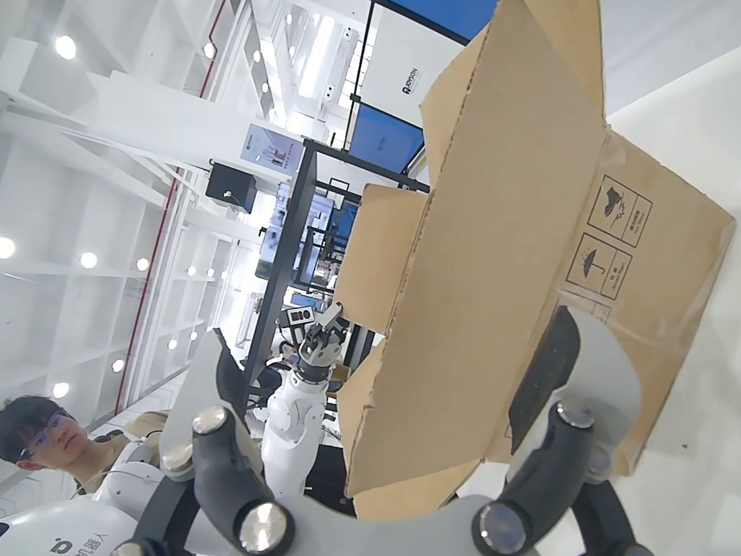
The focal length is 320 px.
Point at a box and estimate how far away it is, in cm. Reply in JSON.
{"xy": [542, 208], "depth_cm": 17.9}
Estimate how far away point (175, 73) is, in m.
4.289
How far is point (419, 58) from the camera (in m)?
2.707
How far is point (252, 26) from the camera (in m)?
4.822
